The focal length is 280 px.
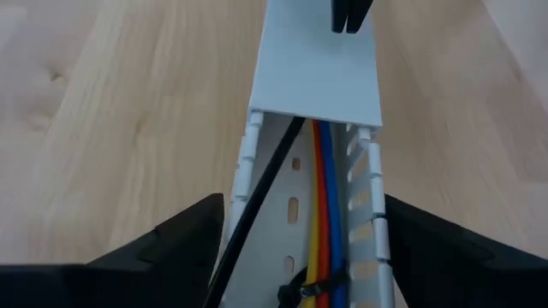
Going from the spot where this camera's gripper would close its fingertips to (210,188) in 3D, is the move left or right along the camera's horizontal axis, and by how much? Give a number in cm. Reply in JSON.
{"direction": "left", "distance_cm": 4.2}

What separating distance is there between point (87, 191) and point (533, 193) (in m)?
0.23

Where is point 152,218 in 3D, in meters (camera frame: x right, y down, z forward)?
(-0.057, 0.029, 0.128)

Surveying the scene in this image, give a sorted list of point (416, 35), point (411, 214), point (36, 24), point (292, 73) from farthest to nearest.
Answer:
point (416, 35), point (36, 24), point (292, 73), point (411, 214)

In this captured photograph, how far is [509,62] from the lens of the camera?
0.20 m

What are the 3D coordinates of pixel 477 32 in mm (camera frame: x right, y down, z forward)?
(160, -99, 218)

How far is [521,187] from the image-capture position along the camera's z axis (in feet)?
0.51

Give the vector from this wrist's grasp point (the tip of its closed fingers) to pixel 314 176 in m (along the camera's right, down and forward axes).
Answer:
(0.009, -0.009, 0.027)

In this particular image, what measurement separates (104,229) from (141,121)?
0.06 metres

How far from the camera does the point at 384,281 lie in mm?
84

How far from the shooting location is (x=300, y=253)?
0.408 ft

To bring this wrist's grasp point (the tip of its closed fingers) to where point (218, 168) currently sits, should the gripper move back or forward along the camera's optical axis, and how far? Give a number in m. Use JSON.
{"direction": "forward", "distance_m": 0.033}

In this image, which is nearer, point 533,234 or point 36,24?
point 533,234

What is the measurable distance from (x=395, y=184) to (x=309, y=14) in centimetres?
9.6

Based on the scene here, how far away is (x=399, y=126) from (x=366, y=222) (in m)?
0.09

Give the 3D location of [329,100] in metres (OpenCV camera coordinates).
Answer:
(0.020, -0.021, 0.106)

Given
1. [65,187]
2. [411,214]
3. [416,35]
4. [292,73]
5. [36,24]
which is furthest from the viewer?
[416,35]

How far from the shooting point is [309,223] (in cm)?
13.0

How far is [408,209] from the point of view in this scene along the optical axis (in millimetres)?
88

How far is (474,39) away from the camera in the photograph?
0.700ft

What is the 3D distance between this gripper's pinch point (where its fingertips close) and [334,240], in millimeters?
23

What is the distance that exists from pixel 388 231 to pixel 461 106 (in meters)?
0.13

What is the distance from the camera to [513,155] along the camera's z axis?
0.543ft

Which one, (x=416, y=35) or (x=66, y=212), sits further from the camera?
(x=416, y=35)

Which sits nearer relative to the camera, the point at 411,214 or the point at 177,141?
the point at 411,214

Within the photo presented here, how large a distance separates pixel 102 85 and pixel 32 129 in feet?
0.13

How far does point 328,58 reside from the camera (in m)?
0.12
